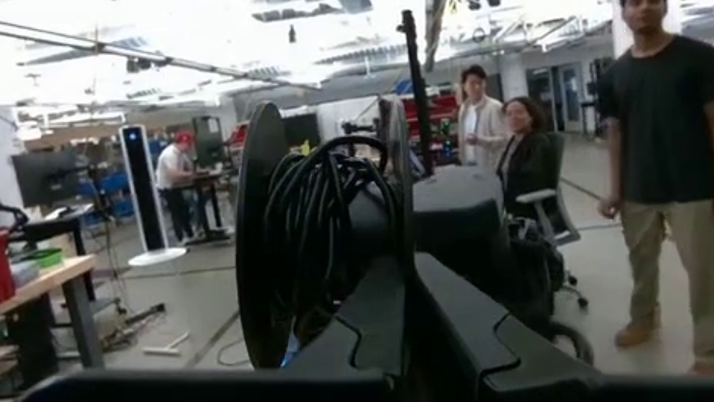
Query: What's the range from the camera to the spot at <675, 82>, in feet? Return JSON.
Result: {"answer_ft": 6.3}
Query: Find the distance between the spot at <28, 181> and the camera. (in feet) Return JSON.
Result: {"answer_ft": 12.1}
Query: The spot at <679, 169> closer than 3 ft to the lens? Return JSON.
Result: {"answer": false}
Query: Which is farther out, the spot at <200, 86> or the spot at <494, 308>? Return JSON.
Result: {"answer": "spot at <200, 86>"}
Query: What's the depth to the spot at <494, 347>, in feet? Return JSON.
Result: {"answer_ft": 0.2}
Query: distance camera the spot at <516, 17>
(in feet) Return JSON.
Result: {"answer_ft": 17.7}
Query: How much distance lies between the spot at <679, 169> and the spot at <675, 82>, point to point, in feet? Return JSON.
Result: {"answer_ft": 1.2}
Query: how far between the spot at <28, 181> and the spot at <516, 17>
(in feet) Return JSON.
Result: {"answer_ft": 16.2}
